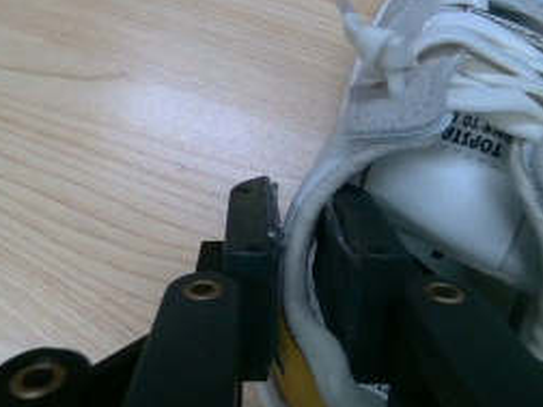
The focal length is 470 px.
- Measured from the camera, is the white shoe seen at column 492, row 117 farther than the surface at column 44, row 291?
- no
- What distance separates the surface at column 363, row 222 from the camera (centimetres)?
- 8.3 centimetres
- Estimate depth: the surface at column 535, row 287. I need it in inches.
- 3.2 inches
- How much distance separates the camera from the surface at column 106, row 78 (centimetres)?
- 16.4 centimetres
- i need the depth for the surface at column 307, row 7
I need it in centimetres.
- 17.2 centimetres
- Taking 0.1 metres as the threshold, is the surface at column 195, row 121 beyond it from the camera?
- yes
